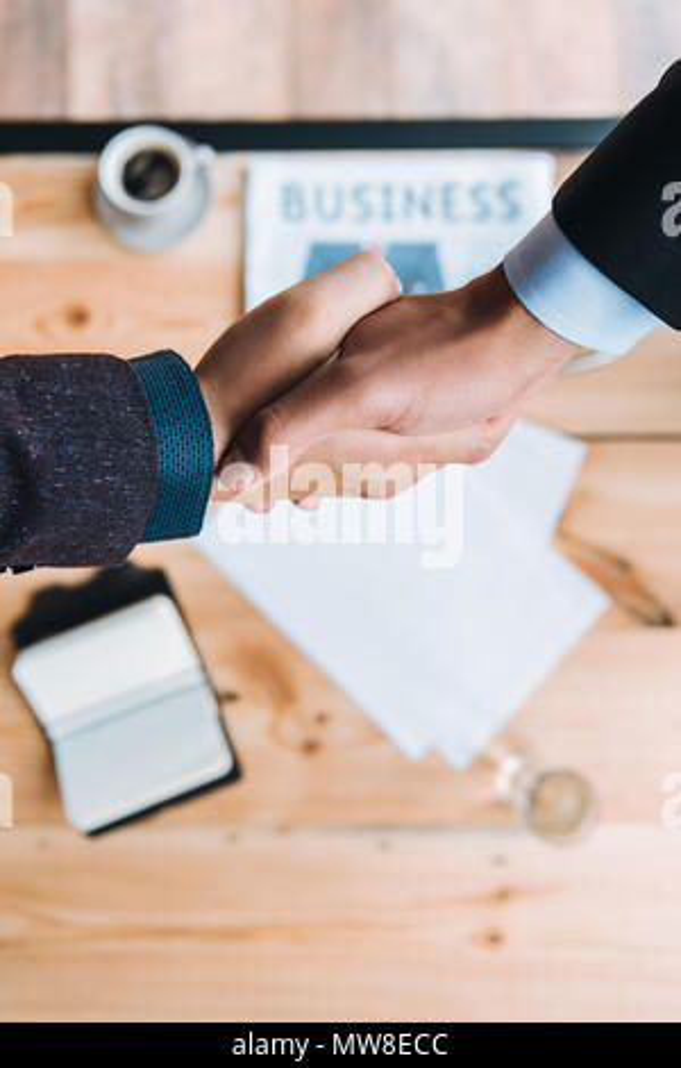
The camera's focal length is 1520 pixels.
[request] Camera-to-point at 64,410 range? Use cm. Leave out the unit.
[reply] 102
[request] In the actual world, the stack of white paper at 418,591 is how far from the white coffee cup at 153,187? Use cm. Leave out the unit.
[reply] 38
[request] Between the newspaper at 389,214 and the point at 623,212, what's the distance? Use cm. Leave out the unit.
[reply] 24
[request] What's the depth of the newspaper in this frame? Use cm. Leave out the unit.
[reply] 122
